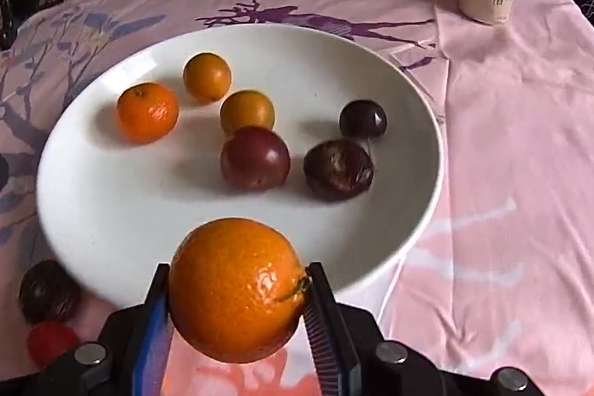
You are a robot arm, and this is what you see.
**For the white plate near (115, 203) to come early in a sideways sweep across the picture, which side should the sweep start on, right or left?**
left

**If paint floods the photo upward from the bottom, does the orange near (239, 279) stay clear of it longer than the dark plum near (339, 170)?**
no

**Reading the image from its left edge, does the orange near (239, 279) come later than the dark plum?**
no

**Turn this photo 90° to the right: does the orange near (239, 279) end up above or below the dark plum?**
above

**To find the white plate near (115, 203) in a copy of this photo rotated 180 degrees, should you look on the left or right?**
right

